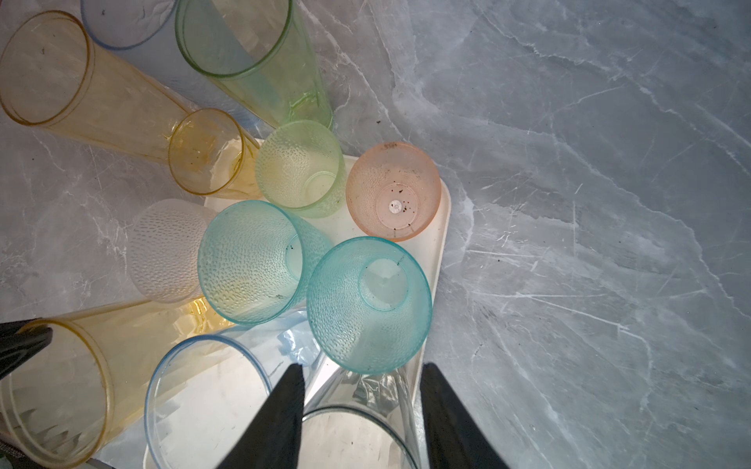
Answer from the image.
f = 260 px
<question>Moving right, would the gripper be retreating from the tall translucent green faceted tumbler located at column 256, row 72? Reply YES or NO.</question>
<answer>YES.</answer>
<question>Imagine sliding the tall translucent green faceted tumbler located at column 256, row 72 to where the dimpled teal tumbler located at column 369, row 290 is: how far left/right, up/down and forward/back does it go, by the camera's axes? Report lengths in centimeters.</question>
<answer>Right: 7.2 centimeters, down: 13.1 centimeters and back: 0.4 centimeters.</answer>
